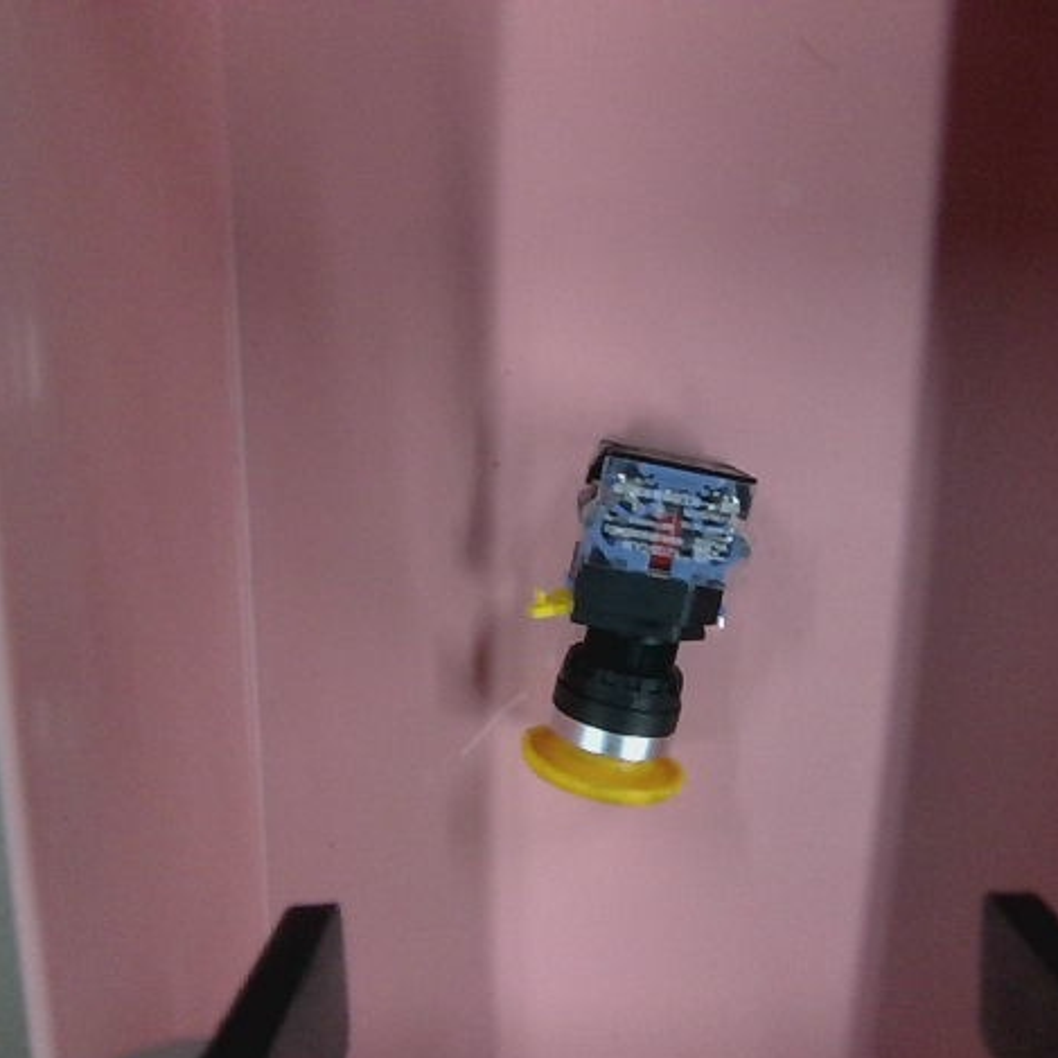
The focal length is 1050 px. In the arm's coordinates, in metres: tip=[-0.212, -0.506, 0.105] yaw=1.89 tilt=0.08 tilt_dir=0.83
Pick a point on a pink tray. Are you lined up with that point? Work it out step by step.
Pink tray: pixel (120, 565)
Spot straight below the gripper: (619, 748)
Offset right in the image ≈ -0.091 m
Offset up in the image ≈ 0.049 m
Image right, in the arm's axes = (cos(yaw), sin(yaw)) = (cos(1.89), sin(1.89)) = (-0.314, 0.949)
Image up, in the arm's axes = (-sin(yaw), cos(yaw)) = (-0.949, -0.314)
Move = offset right × image right + offset up × image up = -0.091 × (-0.314, 0.949) + 0.049 × (-0.949, -0.314) = (-0.018, -0.102) m
New position = tip + move = (-0.212, -0.506) + (-0.018, -0.102) = (-0.230, -0.608) m
Distance to move = √((-0.018)² + (-0.102)²) = 0.104 m
Lined up (within 0.02 m)? 0.104 ≥ 0.02, so no
